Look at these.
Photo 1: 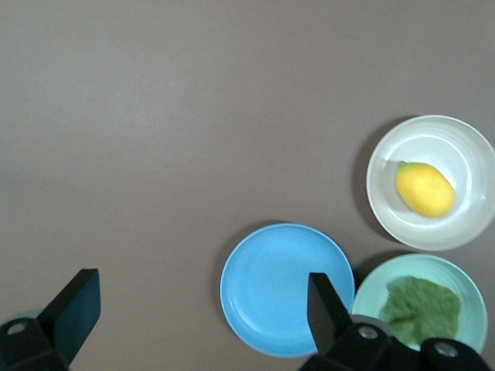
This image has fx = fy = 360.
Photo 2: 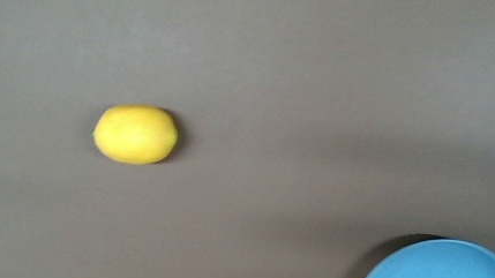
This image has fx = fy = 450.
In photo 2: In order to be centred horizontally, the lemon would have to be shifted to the right.
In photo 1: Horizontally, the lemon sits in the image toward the right.
